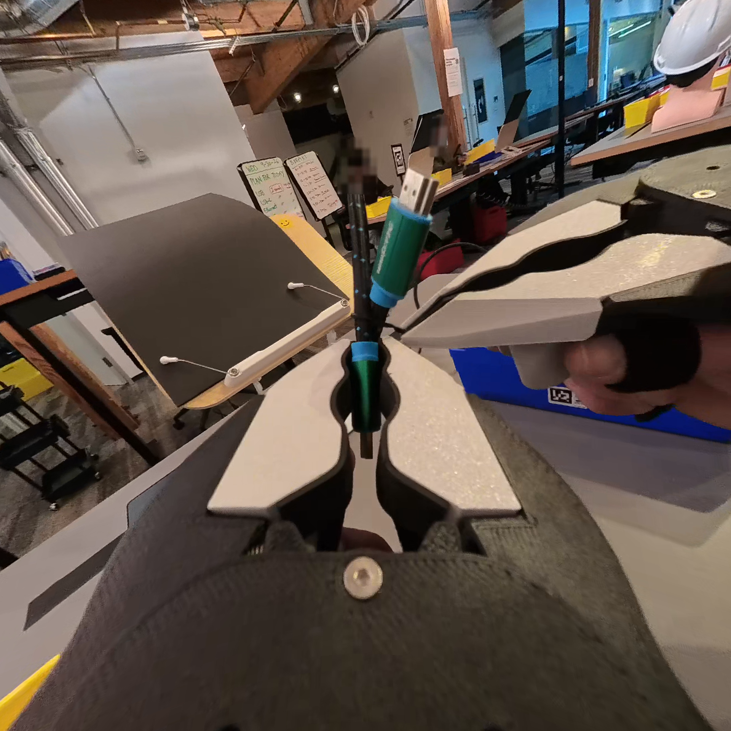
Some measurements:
In this photo, of the point at x=318, y=349 and the point at x=664, y=627, the one closer to the camera is the point at x=664, y=627.
Relative to the camera, the point at x=610, y=101 is deeper than the point at x=85, y=259 by 3826 mm.
The point at x=709, y=44 sits 1037 mm from the camera.
Depth comparison of the point at x=304, y=440 and the point at x=21, y=348: the farther is the point at x=21, y=348.
